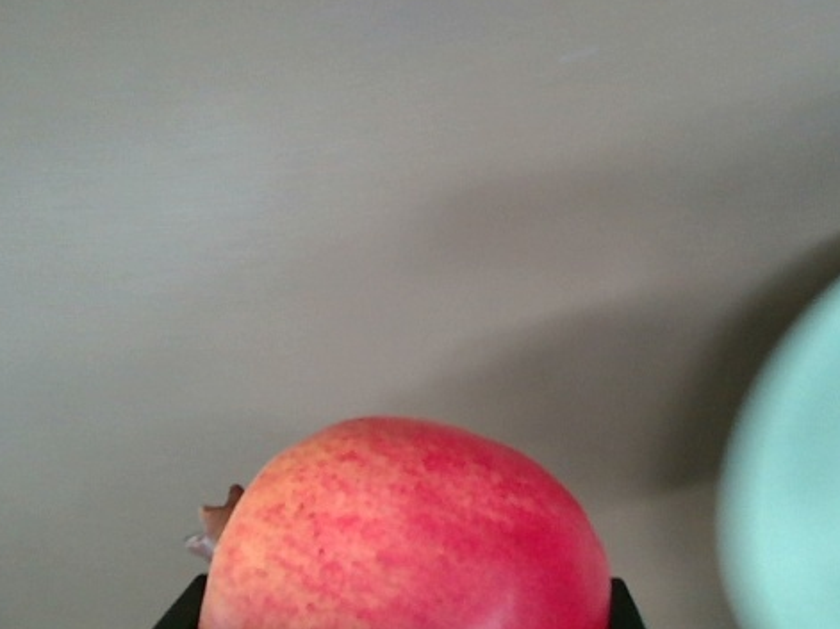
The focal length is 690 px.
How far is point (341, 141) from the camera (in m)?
0.248
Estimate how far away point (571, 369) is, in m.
0.263
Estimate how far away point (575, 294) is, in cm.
25.6
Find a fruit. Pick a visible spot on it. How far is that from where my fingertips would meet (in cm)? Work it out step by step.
Where the fingertips would meet: at (415, 601), depth ≈ 16.4 cm
Fruit: at (403, 619), depth ≈ 10.8 cm
Forward = object depth − fingertip depth = 10.8 − 16.4 = -5.6 cm
Right of the fingertips ≈ 0.2 cm
Down from the fingertips ≈ -1.8 cm
Distance = √(forward² + right² + down²) = √((-5.6)² + 0.2² + (-1.8)²) = 5.9 cm
